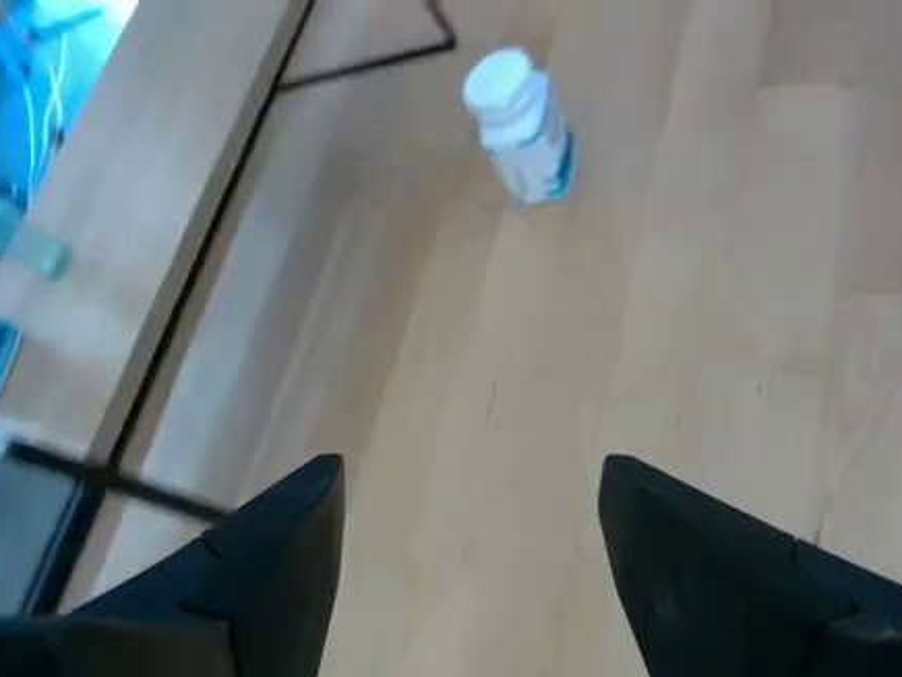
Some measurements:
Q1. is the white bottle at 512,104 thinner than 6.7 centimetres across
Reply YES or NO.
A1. YES

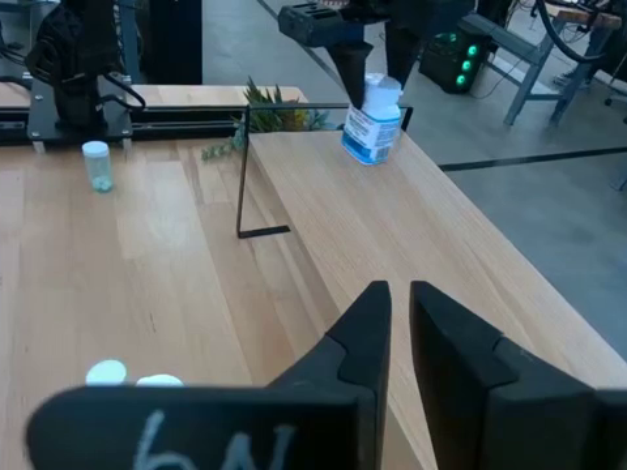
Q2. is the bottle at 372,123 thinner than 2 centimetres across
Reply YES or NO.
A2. NO

